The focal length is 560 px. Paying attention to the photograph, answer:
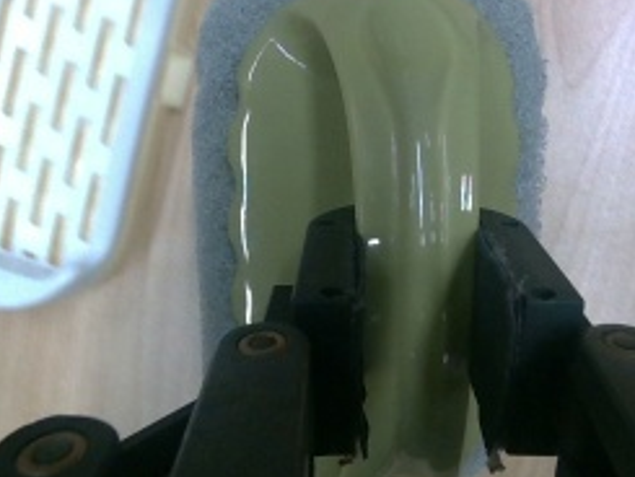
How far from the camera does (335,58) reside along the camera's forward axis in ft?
0.321

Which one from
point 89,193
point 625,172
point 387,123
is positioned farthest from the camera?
point 89,193

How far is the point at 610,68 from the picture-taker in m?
0.160

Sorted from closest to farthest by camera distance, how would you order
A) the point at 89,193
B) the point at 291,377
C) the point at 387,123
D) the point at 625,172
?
the point at 291,377 < the point at 387,123 < the point at 625,172 < the point at 89,193

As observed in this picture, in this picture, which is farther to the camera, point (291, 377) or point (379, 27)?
point (379, 27)

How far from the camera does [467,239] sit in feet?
0.316

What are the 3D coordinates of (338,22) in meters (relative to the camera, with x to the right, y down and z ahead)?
(0.004, -0.038, 0.099)

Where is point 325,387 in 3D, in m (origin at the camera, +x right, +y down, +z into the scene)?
(0.001, 0.021, 0.079)

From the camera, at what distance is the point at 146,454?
0.219ft

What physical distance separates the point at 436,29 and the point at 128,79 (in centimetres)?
11.3

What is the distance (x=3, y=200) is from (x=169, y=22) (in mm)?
80

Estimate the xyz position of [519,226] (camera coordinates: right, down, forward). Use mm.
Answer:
(36, -2, 96)

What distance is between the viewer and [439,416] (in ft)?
0.321

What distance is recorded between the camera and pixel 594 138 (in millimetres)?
163

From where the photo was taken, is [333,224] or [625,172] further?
[625,172]

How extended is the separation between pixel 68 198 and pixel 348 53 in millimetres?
122

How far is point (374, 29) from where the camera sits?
0.319 ft

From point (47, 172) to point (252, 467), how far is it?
16.0cm

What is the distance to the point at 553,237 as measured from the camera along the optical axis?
16.8 cm

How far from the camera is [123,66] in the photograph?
177mm

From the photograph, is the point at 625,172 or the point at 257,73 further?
the point at 625,172

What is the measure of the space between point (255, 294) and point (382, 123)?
0.170ft

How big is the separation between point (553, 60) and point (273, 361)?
0.455 ft
